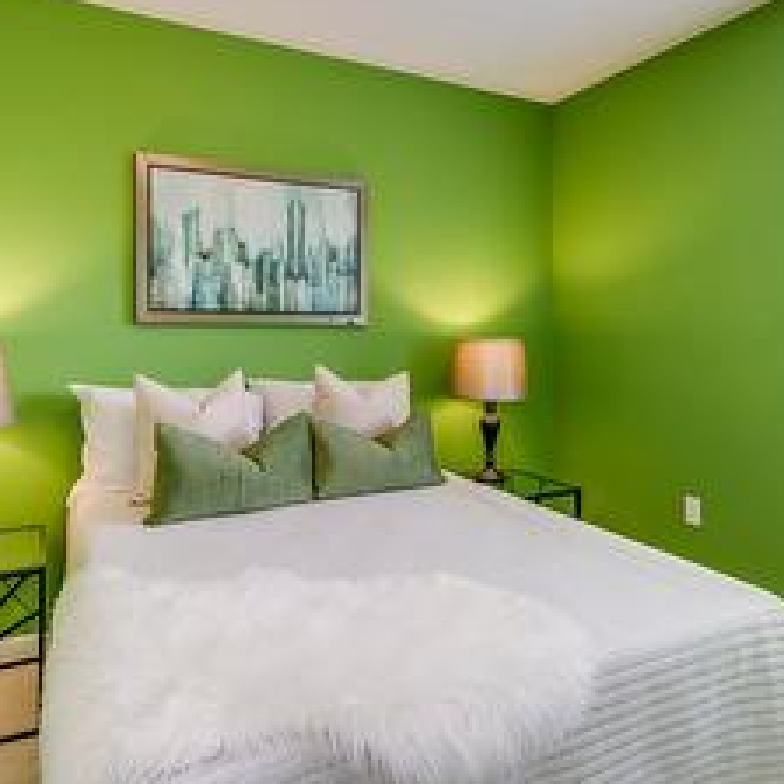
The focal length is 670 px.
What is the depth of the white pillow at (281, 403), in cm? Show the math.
Endpoints: (249, 388), (314, 388)
Physical size ≈ 25.7 cm
Size in pixels = 314 - 249 = 65 px
Depth = focal length · physical size / size in pixels = 670 · 25.7 / 65 = 264.9 cm
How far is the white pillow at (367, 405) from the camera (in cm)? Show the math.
Endpoints: (311, 402), (411, 402)
Physical size ≈ 39.8 cm
Size in pixels = 411 - 311 = 100 px
Depth = focal length · physical size / size in pixels = 670 · 39.8 / 100 = 266.7 cm
